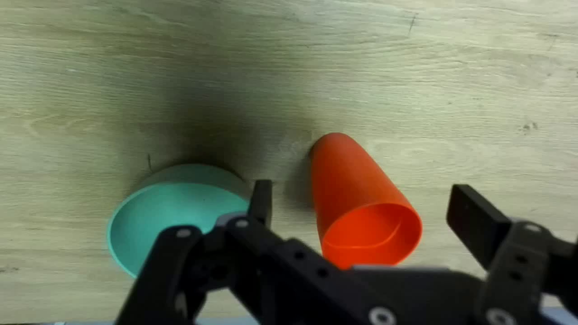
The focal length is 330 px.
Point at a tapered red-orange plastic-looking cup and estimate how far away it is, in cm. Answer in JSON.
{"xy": [368, 218], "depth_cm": 31.0}
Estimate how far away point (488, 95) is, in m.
0.350
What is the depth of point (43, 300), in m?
0.436
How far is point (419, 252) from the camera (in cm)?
47.4
